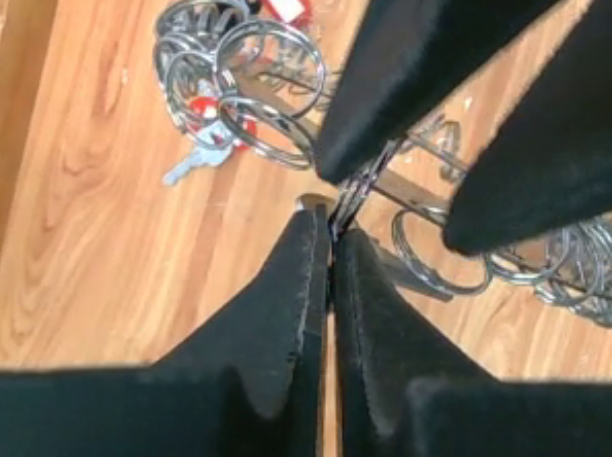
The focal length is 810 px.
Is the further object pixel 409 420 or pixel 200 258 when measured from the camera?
pixel 200 258

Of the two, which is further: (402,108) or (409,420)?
(402,108)

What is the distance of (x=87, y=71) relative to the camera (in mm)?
519

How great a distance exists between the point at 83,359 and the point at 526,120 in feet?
1.476

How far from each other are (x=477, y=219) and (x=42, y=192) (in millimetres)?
453

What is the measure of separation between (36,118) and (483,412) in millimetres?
537

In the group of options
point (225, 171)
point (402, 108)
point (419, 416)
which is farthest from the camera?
point (225, 171)

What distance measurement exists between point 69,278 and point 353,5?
0.251 meters

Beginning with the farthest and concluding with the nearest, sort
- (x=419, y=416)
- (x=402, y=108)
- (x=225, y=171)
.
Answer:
(x=225, y=171) > (x=402, y=108) > (x=419, y=416)

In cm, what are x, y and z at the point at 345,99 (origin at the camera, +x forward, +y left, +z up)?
(11.1, -0.6, 1.8)

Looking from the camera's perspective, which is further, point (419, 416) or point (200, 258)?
point (200, 258)

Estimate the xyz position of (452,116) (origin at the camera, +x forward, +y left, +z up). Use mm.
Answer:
(447, -82, 63)

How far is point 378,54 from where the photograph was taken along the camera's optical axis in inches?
4.04

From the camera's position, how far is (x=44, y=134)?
530mm

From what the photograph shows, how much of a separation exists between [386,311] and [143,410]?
0.218ft

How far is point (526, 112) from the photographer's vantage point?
124 millimetres

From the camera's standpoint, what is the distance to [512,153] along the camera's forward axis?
4.83 inches

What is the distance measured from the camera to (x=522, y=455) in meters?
0.033

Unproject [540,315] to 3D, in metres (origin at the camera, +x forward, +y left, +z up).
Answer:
(0.437, -0.127, -0.047)

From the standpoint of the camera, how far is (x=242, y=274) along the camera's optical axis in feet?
1.608

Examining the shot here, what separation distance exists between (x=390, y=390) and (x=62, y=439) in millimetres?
44

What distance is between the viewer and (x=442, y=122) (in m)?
0.438

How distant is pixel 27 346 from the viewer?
1.765 feet
